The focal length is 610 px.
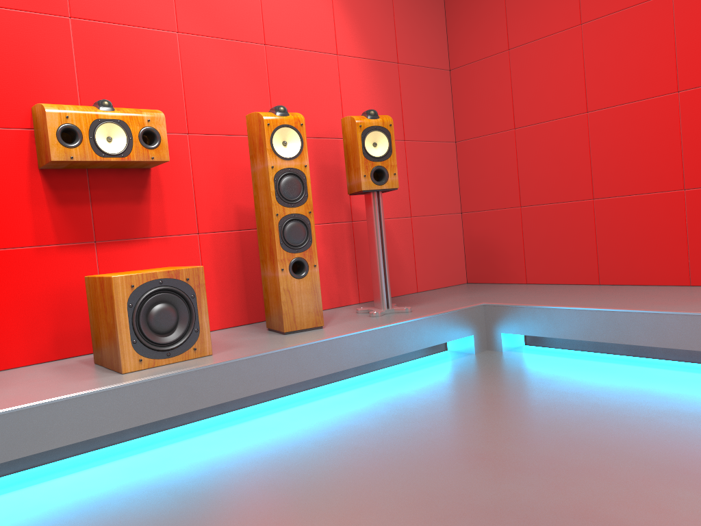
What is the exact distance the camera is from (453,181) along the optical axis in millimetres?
4254

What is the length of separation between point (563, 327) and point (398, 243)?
133cm

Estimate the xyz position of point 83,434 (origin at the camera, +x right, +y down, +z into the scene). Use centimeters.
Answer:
(-86, 55, 196)

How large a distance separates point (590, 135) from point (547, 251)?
73 centimetres

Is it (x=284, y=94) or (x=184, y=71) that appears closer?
(x=184, y=71)

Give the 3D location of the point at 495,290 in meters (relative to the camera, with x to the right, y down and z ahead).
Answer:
(0.90, 0.17, 3.78)

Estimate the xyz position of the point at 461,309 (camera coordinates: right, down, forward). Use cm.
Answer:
(56, 24, 310)

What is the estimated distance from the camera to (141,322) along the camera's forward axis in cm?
225

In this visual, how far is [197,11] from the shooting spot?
3.07 meters

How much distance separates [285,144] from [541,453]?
5.65 feet

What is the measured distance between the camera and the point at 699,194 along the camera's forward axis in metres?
3.07

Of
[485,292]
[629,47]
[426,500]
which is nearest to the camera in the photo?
[426,500]

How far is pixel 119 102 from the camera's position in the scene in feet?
9.26

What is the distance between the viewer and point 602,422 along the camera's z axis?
6.47 feet

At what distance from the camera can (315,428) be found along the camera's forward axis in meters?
2.18

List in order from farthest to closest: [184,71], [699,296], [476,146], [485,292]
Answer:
[476,146]
[485,292]
[184,71]
[699,296]

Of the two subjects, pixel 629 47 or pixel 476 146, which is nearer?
pixel 629 47

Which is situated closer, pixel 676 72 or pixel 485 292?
pixel 676 72

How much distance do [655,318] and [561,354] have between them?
561 millimetres

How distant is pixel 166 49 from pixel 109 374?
1.63 meters

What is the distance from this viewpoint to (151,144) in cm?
272

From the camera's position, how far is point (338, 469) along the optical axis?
5.86 ft

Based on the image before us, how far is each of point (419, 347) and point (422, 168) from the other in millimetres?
1556
